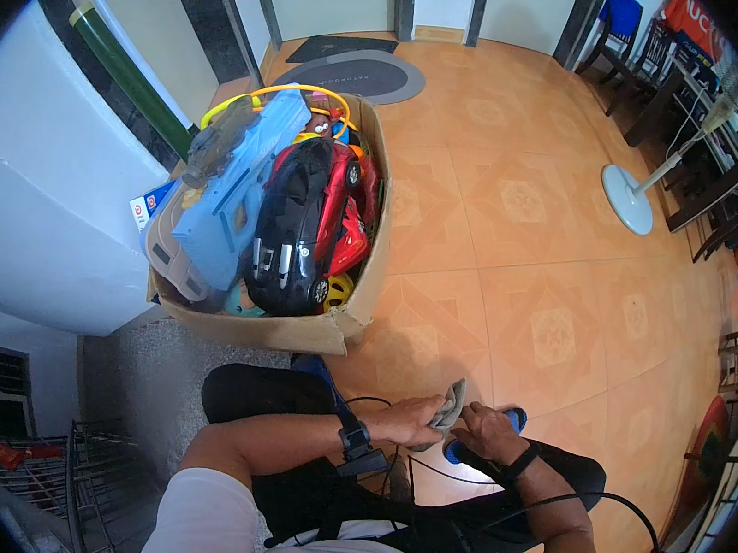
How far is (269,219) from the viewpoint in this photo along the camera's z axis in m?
0.432

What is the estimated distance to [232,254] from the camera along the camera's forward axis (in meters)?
0.393

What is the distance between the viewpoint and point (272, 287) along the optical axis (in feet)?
1.372

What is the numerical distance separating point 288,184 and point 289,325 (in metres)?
0.228

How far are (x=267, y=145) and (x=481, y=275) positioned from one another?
27.32 inches

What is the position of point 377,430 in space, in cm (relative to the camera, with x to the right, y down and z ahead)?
(1.1, 20.0, 33.3)

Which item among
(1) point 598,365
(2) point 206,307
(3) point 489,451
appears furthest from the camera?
(1) point 598,365

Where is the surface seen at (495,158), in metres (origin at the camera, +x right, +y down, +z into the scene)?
(0.482, -0.446, 0.941)

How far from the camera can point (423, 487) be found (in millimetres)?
661

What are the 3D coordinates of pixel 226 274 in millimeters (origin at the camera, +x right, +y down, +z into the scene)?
(-211, -3, 386)

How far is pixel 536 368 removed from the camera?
0.747m

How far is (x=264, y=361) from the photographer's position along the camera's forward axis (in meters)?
0.764

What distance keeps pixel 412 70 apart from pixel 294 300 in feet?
4.300

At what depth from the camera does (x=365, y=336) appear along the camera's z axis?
2.558ft

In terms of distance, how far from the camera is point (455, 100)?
106.2cm

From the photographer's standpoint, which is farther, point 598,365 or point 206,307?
point 598,365

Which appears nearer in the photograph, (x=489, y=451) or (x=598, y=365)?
(x=489, y=451)

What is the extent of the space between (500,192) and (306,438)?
0.953 m

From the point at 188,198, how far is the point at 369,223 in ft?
1.014

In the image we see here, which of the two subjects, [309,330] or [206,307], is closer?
[309,330]

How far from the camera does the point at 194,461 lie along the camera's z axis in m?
0.216

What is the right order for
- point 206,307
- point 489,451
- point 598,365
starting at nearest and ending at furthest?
point 489,451 < point 206,307 < point 598,365

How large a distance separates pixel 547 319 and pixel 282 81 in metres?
1.509
